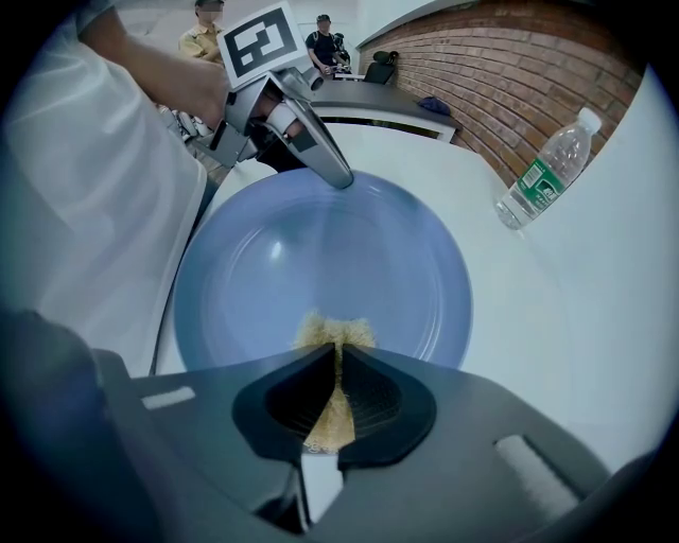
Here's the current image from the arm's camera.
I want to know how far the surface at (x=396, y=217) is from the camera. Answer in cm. 15.4 cm
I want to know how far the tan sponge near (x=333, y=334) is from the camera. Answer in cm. 12.2 cm
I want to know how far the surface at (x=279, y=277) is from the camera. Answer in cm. 14.3 cm
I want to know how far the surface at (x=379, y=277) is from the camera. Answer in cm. 13.9 cm
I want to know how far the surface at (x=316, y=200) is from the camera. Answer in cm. 17.6 cm
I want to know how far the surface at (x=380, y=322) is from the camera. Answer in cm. 12.4 cm
